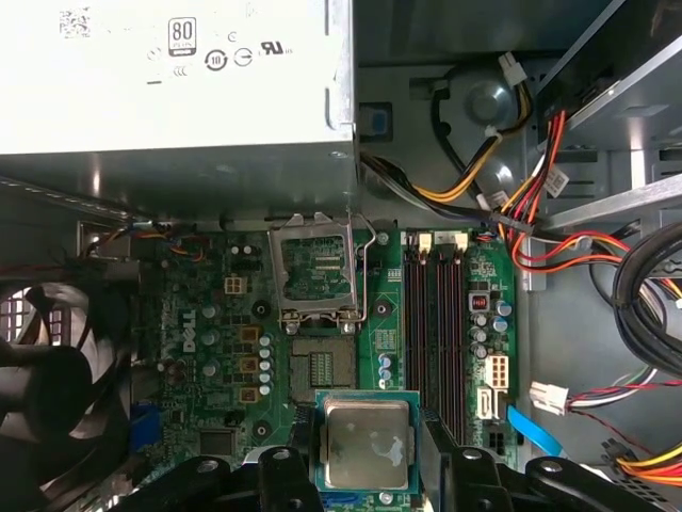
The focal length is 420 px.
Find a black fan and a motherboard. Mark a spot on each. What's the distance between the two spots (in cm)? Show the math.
Black fan: at (65, 365), depth ≈ 17.2 cm
Motherboard: at (432, 331), depth ≈ 25.4 cm
Difference across the image ≈ 16.9 cm
Depth difference = 25.4 − 17.2 = 8.2 cm
Total distance = √(difference across the image² + depth difference²) = √(16.9² + 8.2²) = 18.8 cm
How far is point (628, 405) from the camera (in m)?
0.257
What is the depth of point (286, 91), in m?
0.123
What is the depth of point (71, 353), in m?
0.176
